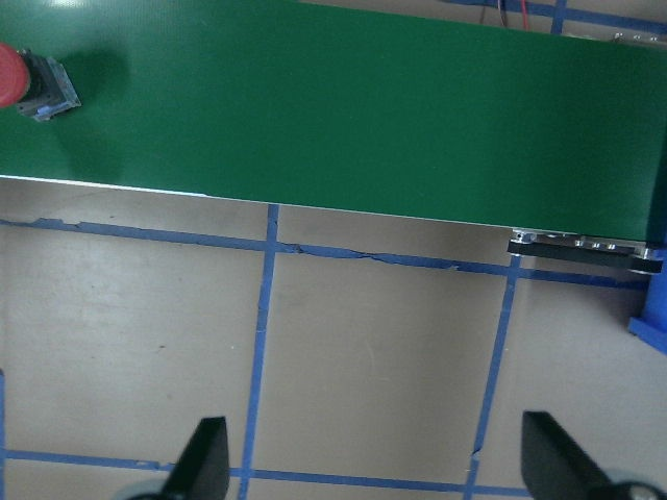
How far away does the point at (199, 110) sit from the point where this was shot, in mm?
About 364 mm.
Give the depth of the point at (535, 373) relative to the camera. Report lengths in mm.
About 495 mm.
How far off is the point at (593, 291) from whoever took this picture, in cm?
About 48.1 cm.
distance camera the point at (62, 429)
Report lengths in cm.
About 48.2 cm.
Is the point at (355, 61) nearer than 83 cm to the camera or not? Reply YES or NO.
YES.
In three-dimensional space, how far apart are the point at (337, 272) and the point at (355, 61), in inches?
About 7.6 in.
